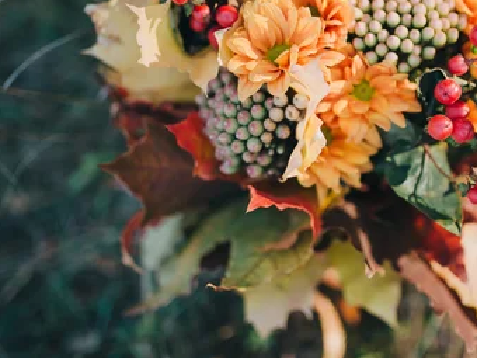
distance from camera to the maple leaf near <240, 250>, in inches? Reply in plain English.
The maple leaf near <240, 250> is at a depth of 17.7 inches.
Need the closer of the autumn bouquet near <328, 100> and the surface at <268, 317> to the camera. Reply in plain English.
The nearer to the camera, of the autumn bouquet near <328, 100> and the surface at <268, 317>, is the autumn bouquet near <328, 100>.
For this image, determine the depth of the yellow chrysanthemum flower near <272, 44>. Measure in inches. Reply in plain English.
The yellow chrysanthemum flower near <272, 44> sits 15.6 inches from the camera.
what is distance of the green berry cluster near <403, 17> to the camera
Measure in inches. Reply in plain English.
The green berry cluster near <403, 17> is at a depth of 16.3 inches.
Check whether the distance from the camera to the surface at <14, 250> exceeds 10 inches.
yes
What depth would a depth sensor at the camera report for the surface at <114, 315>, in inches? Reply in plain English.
Measured from the camera, the surface at <114, 315> is 25.1 inches away.
